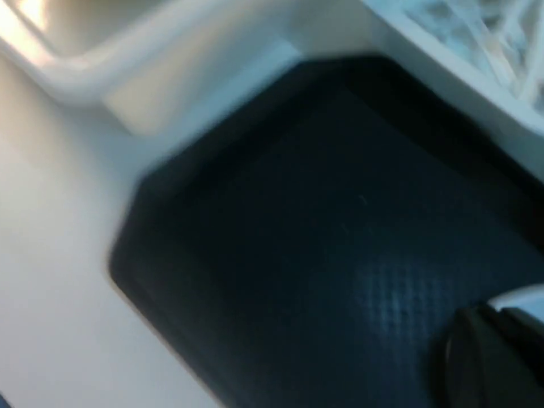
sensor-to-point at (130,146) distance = 46 centimetres
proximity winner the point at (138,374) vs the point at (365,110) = the point at (138,374)
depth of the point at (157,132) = 46 centimetres
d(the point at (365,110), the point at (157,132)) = 19 centimetres
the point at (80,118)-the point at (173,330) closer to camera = the point at (173,330)
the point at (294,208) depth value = 43 centimetres
